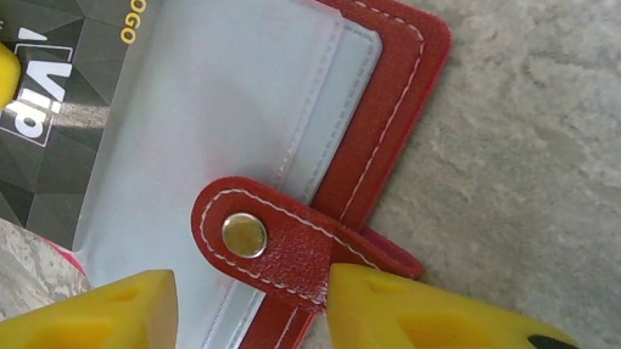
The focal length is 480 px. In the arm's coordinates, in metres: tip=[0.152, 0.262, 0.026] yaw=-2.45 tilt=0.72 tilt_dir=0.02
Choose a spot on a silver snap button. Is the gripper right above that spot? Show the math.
Silver snap button: at (245, 238)
Where the gripper would land: (262, 283)
Offset right in the picture ≈ -0.003 m
Offset up in the picture ≈ 0.009 m
Picture right, in the arm's axes = (cos(yaw), sin(yaw)) = (cos(-2.45), sin(-2.45)) = (-0.770, -0.638)
Picture up, in the arm's axes = (-sin(yaw), cos(yaw)) = (0.638, -0.770)
Move = offset right · picture right + offset up · picture up = -0.003 · (-0.770, -0.638) + 0.009 · (0.638, -0.770) = (0.008, -0.005) m
Goal = tip + move = (0.152, 0.262) + (0.008, -0.005) = (0.160, 0.257) m
Distance to move = √(0.008² + (-0.005)²) = 0.009 m
Lined up (within 0.02 m)? 0.009 < 0.02, so yes
